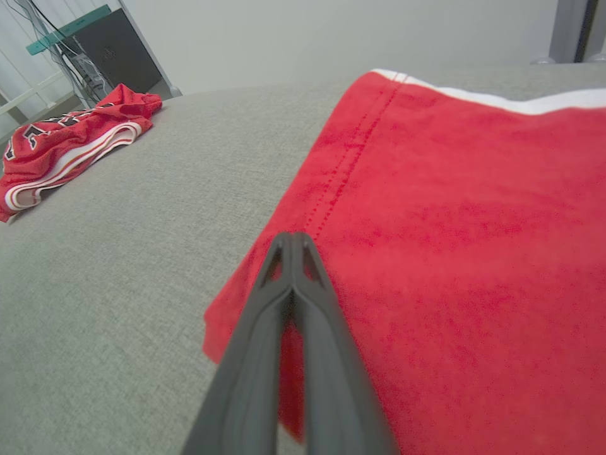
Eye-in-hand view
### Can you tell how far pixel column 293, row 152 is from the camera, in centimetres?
22.9

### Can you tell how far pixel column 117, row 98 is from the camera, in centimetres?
43.3

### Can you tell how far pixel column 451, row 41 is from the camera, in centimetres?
48.4

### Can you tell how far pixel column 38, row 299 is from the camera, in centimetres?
21.2

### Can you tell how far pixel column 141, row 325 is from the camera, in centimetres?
16.1

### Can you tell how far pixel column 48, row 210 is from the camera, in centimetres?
31.2

